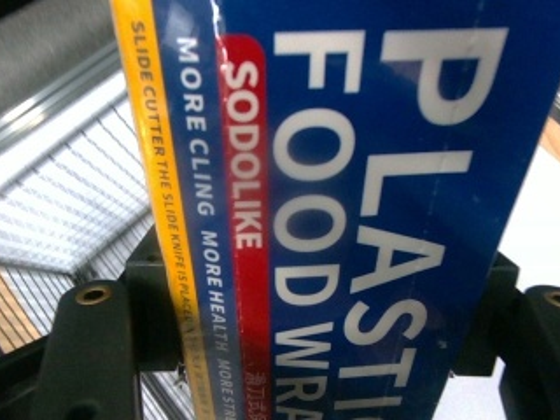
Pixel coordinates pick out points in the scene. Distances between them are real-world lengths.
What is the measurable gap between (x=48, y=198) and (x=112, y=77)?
0.150 metres

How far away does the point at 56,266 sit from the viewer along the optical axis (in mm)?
364

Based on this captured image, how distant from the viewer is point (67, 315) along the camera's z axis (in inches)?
2.33

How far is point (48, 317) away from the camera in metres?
0.352

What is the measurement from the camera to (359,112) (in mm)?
47

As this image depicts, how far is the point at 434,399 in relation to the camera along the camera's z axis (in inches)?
3.03

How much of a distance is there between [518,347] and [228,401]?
55 mm

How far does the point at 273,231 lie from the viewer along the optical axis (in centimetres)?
5.6

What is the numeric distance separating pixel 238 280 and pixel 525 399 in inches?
2.06

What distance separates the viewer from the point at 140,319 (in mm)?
71

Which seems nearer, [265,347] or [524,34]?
[524,34]

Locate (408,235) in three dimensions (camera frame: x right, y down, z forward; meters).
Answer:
(0.019, 0.004, 0.057)

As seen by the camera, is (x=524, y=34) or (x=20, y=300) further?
(x=20, y=300)

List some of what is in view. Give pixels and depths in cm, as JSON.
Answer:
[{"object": "basket", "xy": [42, 228], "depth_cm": 37.3}, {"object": "box", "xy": [384, 202], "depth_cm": 5.4}]

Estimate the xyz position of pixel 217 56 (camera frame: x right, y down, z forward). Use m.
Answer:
(-0.007, -0.018, 0.043)

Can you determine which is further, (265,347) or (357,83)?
(265,347)

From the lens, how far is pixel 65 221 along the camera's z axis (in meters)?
0.375

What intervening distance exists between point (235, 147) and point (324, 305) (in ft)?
0.099
